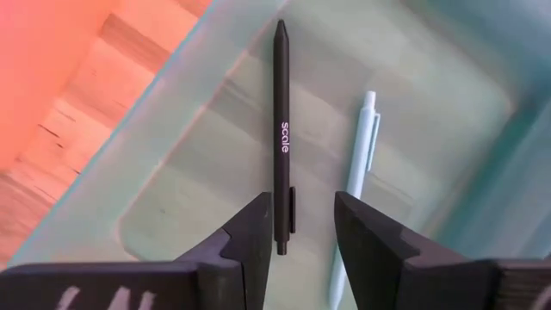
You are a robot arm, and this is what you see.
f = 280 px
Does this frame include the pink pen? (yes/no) no
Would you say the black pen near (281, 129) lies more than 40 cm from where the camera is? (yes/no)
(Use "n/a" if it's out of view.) no
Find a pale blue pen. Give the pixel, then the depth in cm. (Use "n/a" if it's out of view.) (357, 172), 18 cm
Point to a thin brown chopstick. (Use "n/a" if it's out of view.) n/a
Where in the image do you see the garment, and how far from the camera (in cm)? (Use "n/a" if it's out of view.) n/a
